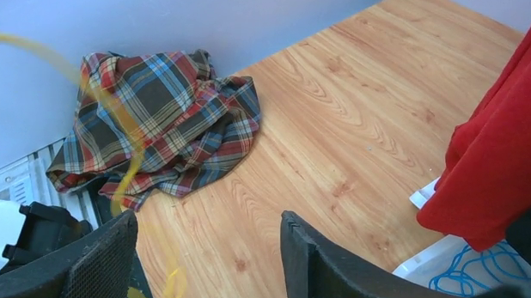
the plaid cloth at (193, 111) depth estimate (mm)	520
the plaid cloth at (193, 111) lateral offset (mm)	38 left
